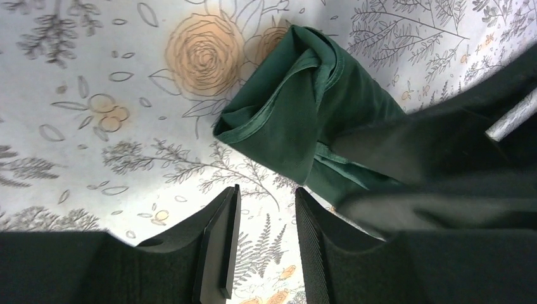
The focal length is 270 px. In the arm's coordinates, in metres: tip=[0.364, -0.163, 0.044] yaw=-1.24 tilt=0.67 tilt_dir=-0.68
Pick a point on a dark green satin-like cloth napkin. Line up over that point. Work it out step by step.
Dark green satin-like cloth napkin: pixel (310, 96)
Spot straight below the gripper: (238, 162)
Gap right in the picture: about 0.036 m
Gap up in the picture: about 0.044 m
Picture right, in the arm's axes = (cos(yaw), sin(yaw)) = (cos(-1.24), sin(-1.24)) = (0.325, -0.946)
Picture up, in the arm's axes = (-sin(yaw), cos(yaw)) = (0.946, 0.325)
Move = gap right * picture right + gap up * picture up = 0.036 * (0.325, -0.946) + 0.044 * (0.946, 0.325) = (0.053, -0.020) m
New position = tip + move = (0.364, -0.163) + (0.053, -0.020) = (0.417, -0.183) m
Distance to move = sqrt(0.053^2 + (-0.020)^2) = 0.057 m
Lined up before the move (within 0.02 m)? 0.057 >= 0.02, so no
